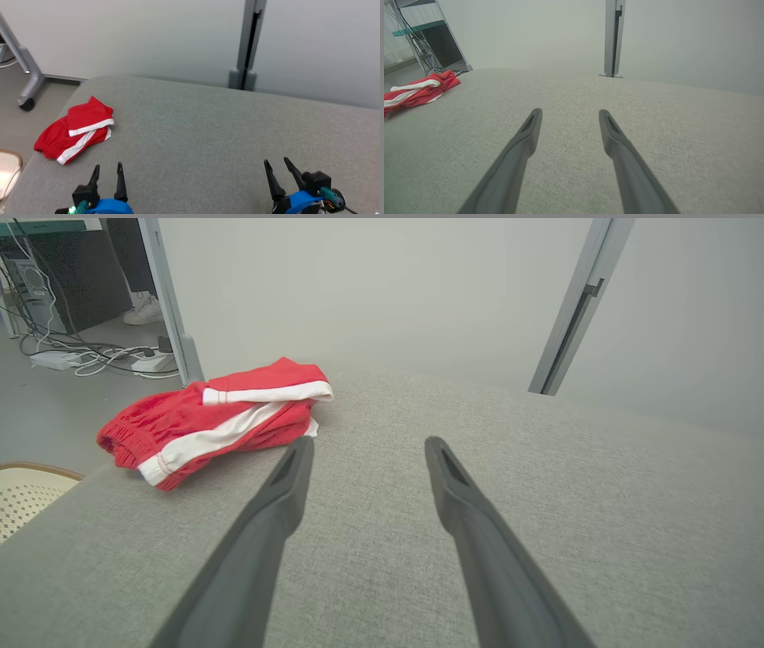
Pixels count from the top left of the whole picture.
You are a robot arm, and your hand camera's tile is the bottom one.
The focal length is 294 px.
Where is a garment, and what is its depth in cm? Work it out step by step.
Pixel: (208, 422)
Endpoints: (114, 459), (328, 380)
Span in the image = √((328 − 114)² + (459 − 380)²) = 228 px
Real span ≈ 18.6 cm
Depth = focal length × real span / span in the image = 294 × 18.6 / 228 = 24.0 cm
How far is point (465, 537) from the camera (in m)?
0.07
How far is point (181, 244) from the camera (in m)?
0.71
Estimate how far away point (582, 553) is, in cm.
19.6
